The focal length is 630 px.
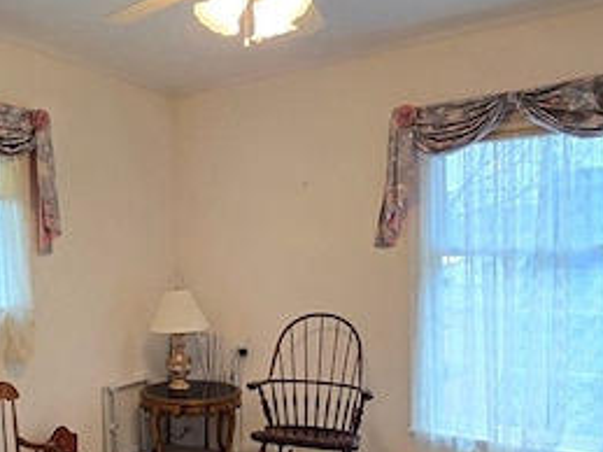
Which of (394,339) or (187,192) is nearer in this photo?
(394,339)

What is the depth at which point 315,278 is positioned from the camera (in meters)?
4.15

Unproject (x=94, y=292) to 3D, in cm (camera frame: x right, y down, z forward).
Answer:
(-131, 41, 380)

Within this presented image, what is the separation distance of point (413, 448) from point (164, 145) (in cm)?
260

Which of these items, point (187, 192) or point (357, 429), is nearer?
point (357, 429)

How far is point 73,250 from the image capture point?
366 centimetres

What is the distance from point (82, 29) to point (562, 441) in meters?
3.25

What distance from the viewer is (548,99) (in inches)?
139

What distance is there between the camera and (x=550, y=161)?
141 inches

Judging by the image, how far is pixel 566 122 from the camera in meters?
3.47

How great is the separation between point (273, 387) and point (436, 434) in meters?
1.04

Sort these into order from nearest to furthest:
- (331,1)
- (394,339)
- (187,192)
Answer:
(331,1) → (394,339) → (187,192)

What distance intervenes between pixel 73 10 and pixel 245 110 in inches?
61.7

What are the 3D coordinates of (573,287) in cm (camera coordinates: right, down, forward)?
(130, 33, 349)

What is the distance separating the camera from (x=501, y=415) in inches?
140

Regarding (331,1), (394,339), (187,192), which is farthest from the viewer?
(187,192)

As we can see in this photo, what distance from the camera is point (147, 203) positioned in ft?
14.2

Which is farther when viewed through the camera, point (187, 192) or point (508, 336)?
point (187, 192)

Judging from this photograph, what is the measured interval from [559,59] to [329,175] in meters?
1.31

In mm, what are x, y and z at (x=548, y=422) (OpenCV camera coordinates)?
(1202, 1007, 3457)

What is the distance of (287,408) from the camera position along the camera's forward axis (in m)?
4.10

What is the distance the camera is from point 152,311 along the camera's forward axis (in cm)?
434

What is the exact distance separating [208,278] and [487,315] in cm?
186
